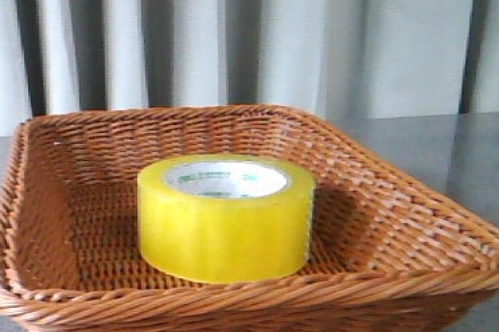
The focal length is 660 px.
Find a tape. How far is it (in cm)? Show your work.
Pixel: (222, 218)
Edges: (139, 219), (310, 219)
Apparent size = 310 − 139 = 171 px
Actual size ≈ 10.3 cm
Depth = focal length × actual size ÷ apparent size = 660 × 10.3 ÷ 171 = 39.8 cm
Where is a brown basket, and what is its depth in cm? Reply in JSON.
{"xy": [402, 261], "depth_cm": 36.4}
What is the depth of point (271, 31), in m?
0.764
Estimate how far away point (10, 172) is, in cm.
41.9
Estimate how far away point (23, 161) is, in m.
0.443
